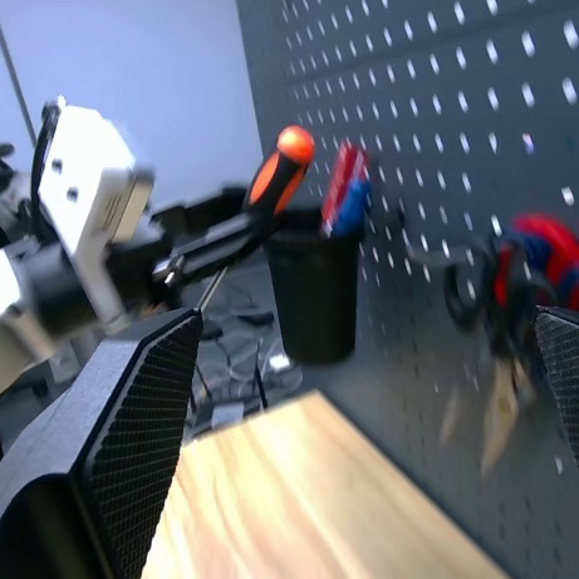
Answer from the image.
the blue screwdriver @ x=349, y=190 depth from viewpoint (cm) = 35.6
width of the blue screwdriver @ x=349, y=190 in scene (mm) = 30
